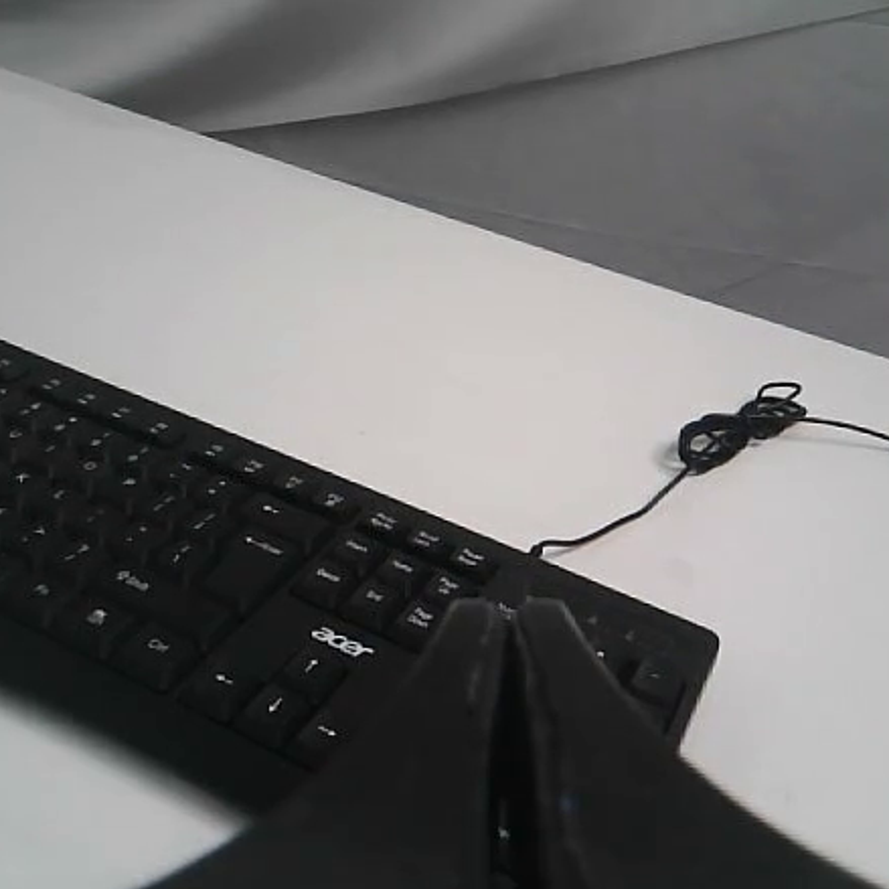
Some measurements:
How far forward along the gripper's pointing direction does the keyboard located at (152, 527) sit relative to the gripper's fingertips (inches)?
9.3
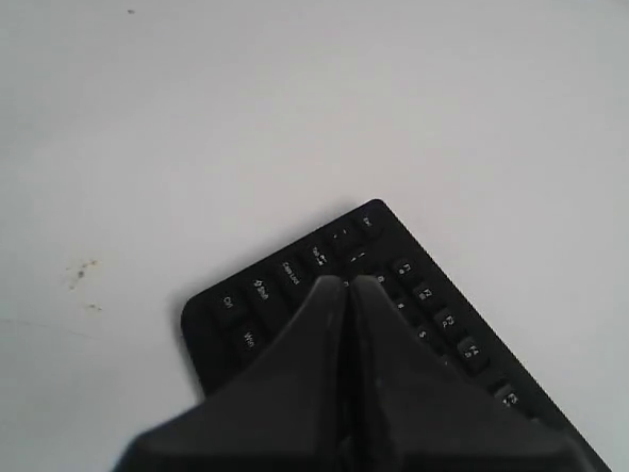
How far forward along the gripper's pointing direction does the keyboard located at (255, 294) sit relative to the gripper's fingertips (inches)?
6.1
